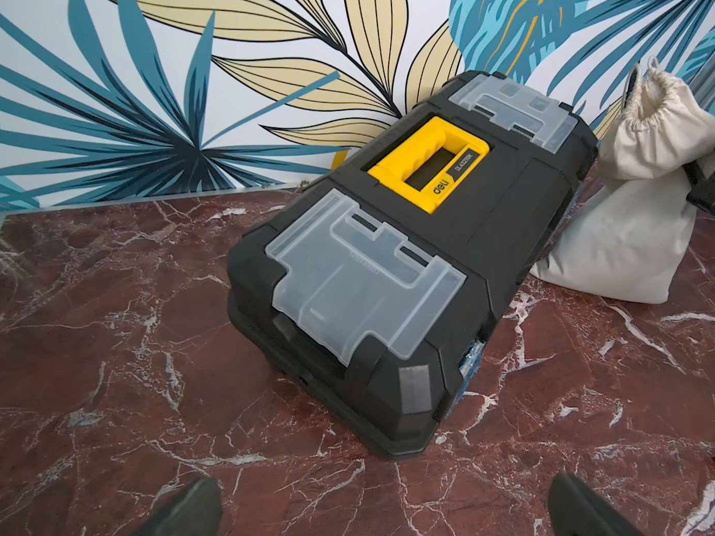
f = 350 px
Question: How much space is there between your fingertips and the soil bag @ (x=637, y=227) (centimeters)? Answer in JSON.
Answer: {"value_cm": 42.6}

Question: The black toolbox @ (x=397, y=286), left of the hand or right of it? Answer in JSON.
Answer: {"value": "right"}

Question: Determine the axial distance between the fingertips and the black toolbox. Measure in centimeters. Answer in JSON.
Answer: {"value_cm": 15.8}

